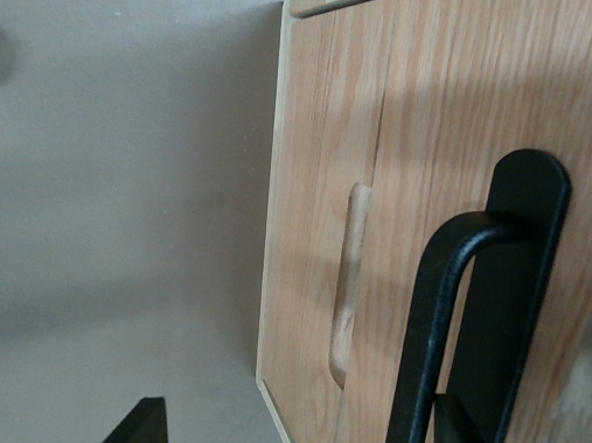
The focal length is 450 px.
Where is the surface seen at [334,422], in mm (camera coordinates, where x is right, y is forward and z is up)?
(24, 277, -126)

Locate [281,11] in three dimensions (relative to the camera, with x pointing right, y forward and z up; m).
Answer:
(-0.010, 0.346, 0.158)

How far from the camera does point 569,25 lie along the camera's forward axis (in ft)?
0.407

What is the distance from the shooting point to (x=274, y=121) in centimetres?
36.6

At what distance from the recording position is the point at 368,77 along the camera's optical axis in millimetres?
232

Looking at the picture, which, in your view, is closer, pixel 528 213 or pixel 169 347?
pixel 528 213

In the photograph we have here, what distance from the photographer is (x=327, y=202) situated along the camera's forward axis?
0.930 feet

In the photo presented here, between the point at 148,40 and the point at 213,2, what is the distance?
0.052 m

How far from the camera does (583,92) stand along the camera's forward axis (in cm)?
12.0

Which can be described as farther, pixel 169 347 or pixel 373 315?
pixel 169 347

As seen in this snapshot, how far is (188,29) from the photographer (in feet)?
1.076

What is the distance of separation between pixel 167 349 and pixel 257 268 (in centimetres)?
10.2

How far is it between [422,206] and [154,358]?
29.2 cm

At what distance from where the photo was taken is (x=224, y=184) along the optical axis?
14.50 inches

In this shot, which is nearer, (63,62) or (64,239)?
(63,62)

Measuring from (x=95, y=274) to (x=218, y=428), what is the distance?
0.195 meters

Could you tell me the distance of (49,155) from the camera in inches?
12.66

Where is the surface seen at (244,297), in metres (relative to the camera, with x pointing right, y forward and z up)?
(-0.045, 0.404, -0.068)

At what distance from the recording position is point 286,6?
1.112 feet

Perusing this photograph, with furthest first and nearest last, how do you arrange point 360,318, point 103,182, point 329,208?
1. point 103,182
2. point 329,208
3. point 360,318

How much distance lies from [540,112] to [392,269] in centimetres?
10.1

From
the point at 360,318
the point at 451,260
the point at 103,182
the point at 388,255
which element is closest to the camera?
the point at 451,260

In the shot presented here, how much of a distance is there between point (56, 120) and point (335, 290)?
21.8cm
